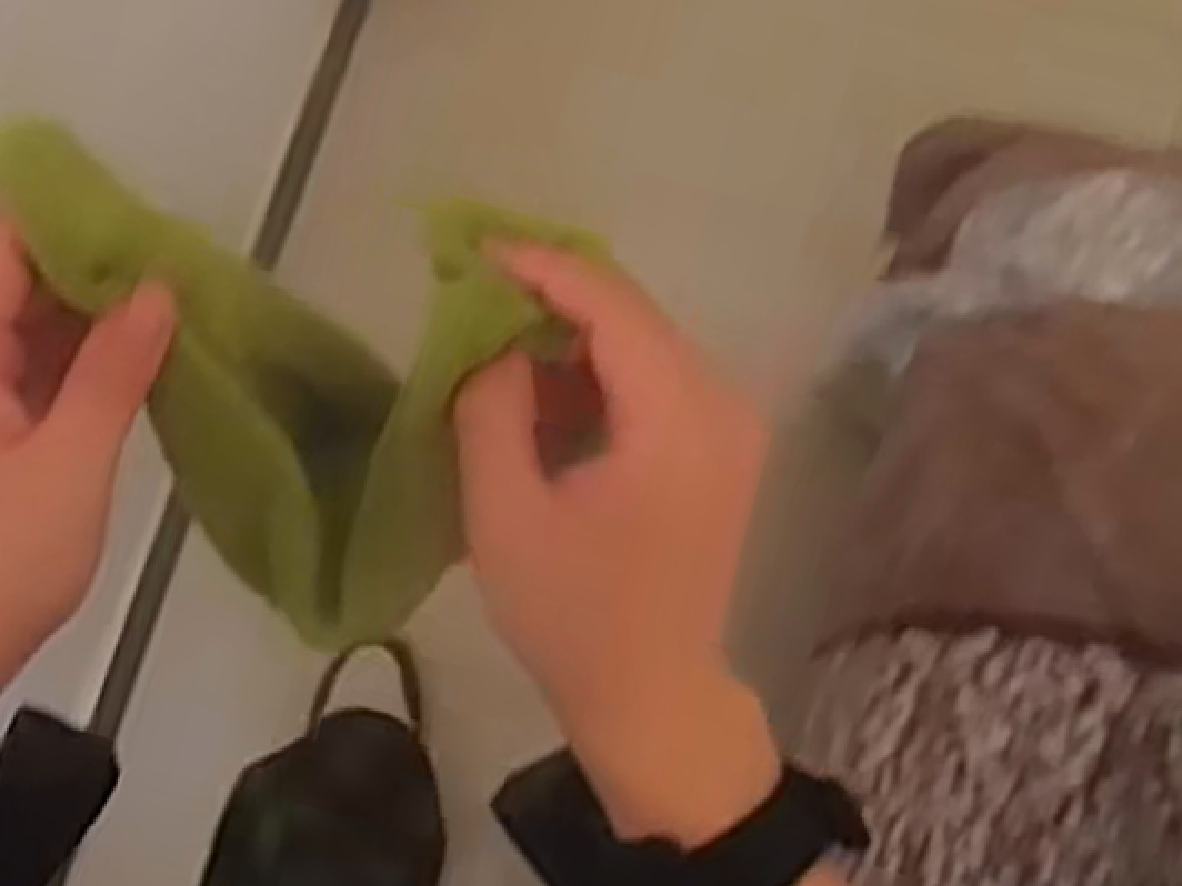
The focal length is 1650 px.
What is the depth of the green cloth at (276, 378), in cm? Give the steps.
Endpoints: (0, 140), (606, 257)
Physical size ≈ 16.6 cm
Size in pixels = √((606 − 0)² + (257 − 140)²) = 617 px
Distance from the camera = focal length × physical size ÷ size in pixels = 1650 × 16.6 ÷ 617 = 44.4 cm
